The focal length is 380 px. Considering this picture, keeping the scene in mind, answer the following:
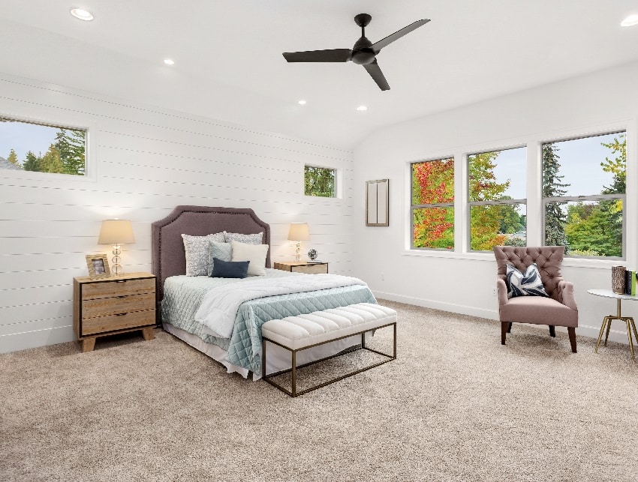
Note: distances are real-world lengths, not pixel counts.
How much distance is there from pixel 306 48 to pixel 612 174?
3.57 metres

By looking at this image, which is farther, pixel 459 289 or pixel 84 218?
pixel 459 289

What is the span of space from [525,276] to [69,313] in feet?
16.0

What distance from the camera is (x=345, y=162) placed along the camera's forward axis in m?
6.64

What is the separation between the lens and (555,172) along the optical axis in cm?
452

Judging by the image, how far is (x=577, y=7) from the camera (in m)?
2.93

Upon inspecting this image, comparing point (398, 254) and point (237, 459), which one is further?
point (398, 254)

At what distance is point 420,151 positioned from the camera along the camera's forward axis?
18.7 feet

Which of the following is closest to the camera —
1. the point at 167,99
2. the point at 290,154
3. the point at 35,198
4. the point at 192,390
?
the point at 192,390

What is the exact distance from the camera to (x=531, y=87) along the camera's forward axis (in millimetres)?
4504

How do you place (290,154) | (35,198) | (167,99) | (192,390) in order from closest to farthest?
1. (192,390)
2. (35,198)
3. (167,99)
4. (290,154)

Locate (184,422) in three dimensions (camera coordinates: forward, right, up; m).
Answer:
(2.26, -0.81, -1.09)

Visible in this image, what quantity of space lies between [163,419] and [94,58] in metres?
3.46

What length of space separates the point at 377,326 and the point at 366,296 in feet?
2.03

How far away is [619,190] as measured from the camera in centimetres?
406

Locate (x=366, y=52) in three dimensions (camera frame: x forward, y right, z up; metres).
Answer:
(2.92, 0.37, 1.46)

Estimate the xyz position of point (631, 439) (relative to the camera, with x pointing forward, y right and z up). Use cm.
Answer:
(210, 174, -111)

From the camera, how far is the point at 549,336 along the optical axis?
4.09 meters

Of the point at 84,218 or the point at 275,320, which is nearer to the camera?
the point at 275,320

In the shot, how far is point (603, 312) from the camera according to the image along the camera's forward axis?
4059mm

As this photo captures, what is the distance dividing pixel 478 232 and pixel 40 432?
5042 millimetres

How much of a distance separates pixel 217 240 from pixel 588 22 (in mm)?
4270

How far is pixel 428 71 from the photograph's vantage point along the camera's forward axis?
4.11 meters
